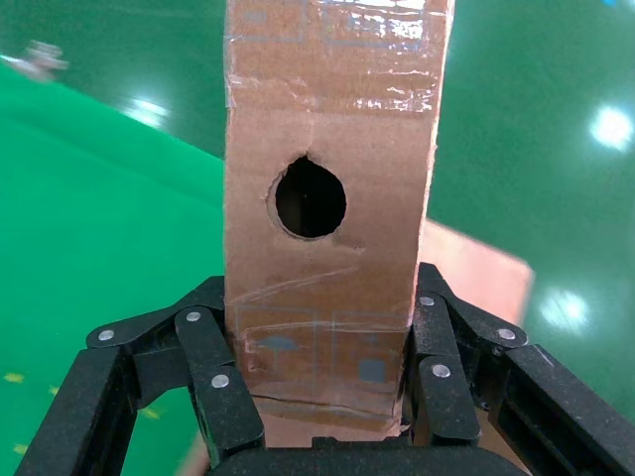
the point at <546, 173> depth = 59 centimeters
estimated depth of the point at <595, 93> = 62 centimeters
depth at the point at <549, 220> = 58 centimeters
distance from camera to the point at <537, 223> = 58 centimeters
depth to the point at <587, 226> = 59 centimeters
